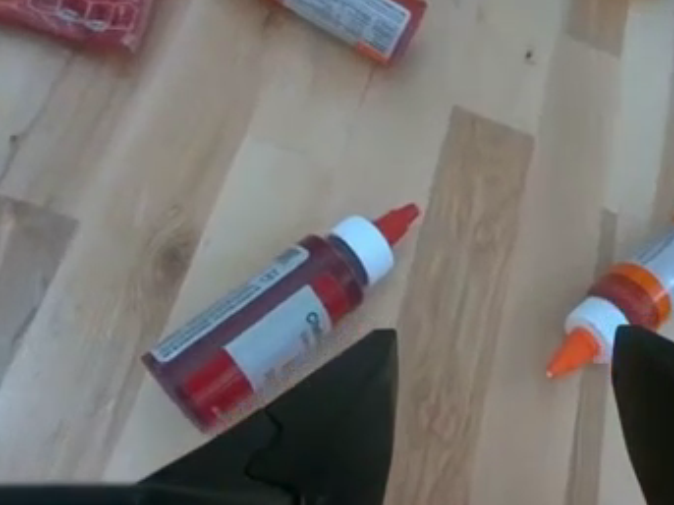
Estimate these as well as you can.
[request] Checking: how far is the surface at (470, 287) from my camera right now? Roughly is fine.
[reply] 11 in.
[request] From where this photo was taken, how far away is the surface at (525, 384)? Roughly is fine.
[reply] 11 in.
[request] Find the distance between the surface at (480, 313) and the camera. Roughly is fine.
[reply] 11 in.
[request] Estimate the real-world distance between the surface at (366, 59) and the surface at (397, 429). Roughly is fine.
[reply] 7 in.
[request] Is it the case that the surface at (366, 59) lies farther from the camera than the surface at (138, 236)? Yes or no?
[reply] Yes.
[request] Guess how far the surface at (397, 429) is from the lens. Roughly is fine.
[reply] 10 in.
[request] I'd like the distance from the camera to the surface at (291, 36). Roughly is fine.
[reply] 12 in.
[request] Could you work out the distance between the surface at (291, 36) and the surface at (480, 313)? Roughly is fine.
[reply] 6 in.
